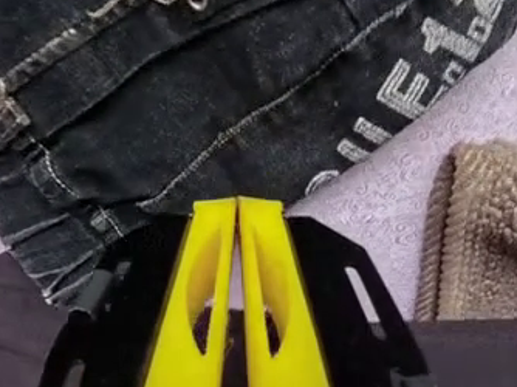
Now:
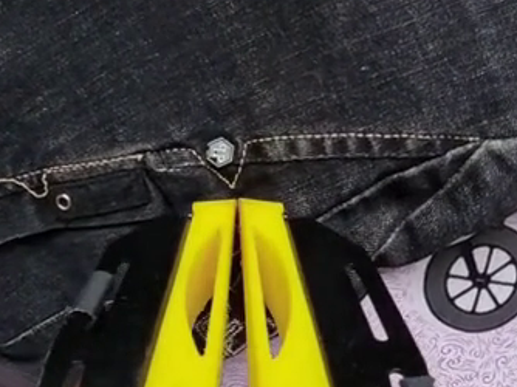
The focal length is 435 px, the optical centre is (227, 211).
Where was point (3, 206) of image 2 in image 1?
[129, 27]
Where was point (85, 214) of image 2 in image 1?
[226, 4]
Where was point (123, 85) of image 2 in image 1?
out of view
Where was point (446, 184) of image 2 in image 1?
out of view
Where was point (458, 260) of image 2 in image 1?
out of view
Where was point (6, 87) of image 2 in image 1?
out of view
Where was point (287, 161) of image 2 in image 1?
out of view
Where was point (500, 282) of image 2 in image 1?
out of view
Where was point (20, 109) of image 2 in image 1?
out of view
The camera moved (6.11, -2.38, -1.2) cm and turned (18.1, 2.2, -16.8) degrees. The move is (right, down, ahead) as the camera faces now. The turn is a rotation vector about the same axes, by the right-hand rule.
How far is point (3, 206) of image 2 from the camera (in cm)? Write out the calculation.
Same point in image 1: (129, 27)
Lens distortion: too large to triangulate
Estimated depth: about 15.7 cm
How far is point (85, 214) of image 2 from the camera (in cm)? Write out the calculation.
Same point in image 1: (226, 4)
Lens distortion: too large to triangulate
Estimated depth: about 16.0 cm
